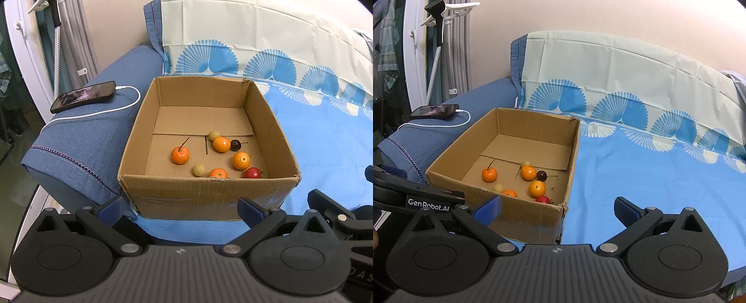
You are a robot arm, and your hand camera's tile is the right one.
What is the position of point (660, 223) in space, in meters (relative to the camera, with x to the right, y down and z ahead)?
(0.056, 0.036, 0.078)

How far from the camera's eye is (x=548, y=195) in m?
0.398

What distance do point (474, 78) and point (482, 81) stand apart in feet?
0.230

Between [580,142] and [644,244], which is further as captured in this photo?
[580,142]

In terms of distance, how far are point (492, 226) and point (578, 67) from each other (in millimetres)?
696

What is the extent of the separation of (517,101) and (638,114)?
1.843ft

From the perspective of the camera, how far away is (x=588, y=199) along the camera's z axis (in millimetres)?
430

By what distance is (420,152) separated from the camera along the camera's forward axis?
31.1cm

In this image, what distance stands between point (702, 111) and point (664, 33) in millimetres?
458

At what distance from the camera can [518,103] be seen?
0.782 meters

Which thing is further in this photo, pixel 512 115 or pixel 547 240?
pixel 512 115

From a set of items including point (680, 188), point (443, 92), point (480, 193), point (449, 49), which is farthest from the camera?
point (443, 92)

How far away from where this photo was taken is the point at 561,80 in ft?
2.410

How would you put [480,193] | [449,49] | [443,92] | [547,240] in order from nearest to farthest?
[480,193] < [547,240] < [449,49] < [443,92]

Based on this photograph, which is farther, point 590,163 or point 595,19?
point 595,19

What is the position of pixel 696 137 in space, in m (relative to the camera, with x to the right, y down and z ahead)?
(0.713, -0.099, 0.685)

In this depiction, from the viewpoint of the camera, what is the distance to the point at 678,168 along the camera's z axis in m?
0.551

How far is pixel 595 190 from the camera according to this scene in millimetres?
459

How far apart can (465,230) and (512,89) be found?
761 mm

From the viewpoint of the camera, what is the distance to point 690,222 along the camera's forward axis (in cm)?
7.1

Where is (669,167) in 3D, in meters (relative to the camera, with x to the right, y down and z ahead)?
(0.419, 0.042, 0.557)

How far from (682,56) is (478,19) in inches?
47.01

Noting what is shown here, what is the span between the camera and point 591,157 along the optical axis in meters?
0.577
